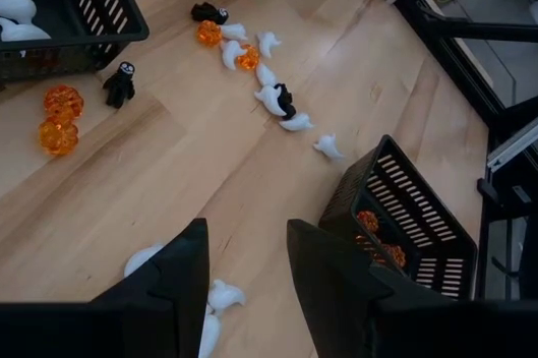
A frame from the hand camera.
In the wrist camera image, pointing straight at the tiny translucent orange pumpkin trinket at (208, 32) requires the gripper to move up.
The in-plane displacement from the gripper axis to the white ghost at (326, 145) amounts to 92 mm right and 27 mm down.
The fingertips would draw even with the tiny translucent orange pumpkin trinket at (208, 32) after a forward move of 227 mm.
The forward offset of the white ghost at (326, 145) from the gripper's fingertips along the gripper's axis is 224 mm.
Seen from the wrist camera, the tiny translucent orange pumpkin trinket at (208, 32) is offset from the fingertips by 25 mm left.
